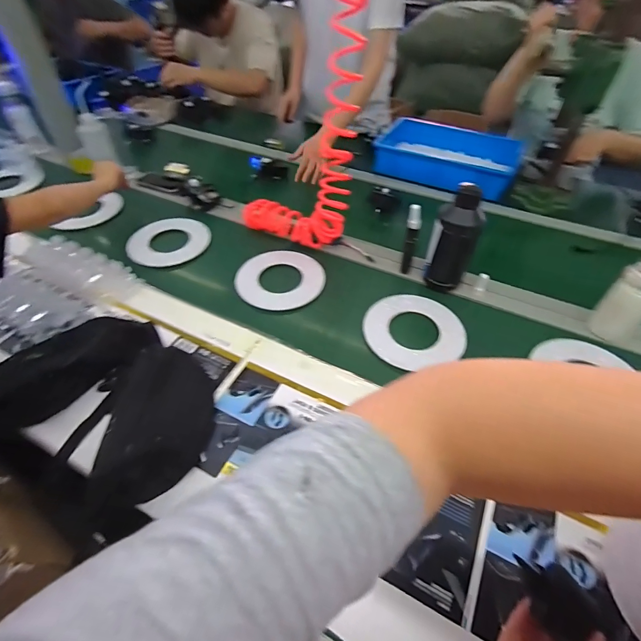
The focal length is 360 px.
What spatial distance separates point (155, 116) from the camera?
1438 millimetres

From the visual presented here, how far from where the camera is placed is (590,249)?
95.7cm

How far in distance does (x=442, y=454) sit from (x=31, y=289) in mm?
863

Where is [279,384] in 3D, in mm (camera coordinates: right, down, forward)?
(-73, 113, 646)

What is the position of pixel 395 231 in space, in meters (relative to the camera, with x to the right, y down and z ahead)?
(0.210, -0.249, 1.018)

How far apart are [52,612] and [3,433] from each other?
613 millimetres

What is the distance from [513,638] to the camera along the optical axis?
1.159 ft

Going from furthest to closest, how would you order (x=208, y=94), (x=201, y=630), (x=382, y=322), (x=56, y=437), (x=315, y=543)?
(x=208, y=94), (x=382, y=322), (x=56, y=437), (x=315, y=543), (x=201, y=630)

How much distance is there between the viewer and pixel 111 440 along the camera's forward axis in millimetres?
486

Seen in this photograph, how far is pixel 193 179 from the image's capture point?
99.6cm

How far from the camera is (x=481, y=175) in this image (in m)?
1.04

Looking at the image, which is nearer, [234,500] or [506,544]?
[234,500]

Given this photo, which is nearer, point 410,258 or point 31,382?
point 31,382

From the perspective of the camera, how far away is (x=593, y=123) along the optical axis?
3.755ft

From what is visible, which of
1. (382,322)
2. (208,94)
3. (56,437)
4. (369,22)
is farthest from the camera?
(208,94)

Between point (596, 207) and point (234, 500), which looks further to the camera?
point (596, 207)

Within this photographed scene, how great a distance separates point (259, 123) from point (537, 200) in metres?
1.10

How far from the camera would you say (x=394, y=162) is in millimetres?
1105

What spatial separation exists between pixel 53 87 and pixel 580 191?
1711 mm

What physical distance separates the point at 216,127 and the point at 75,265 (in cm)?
101.5

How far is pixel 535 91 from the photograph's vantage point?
1138 millimetres

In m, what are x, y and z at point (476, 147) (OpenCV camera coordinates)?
(0.513, -0.570, 1.197)

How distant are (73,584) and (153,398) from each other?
0.40 m
